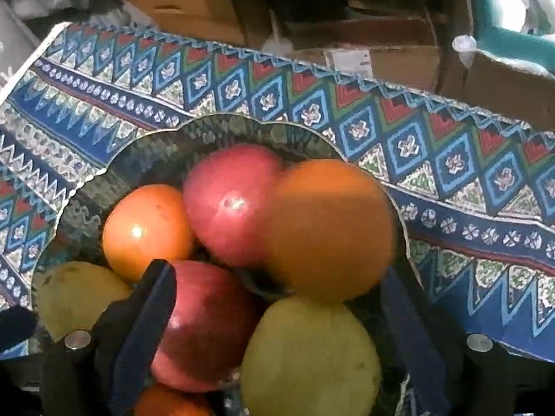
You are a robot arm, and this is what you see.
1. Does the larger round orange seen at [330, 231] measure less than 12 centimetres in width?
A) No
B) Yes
B
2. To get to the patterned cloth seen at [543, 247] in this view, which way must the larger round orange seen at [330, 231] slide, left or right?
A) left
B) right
B
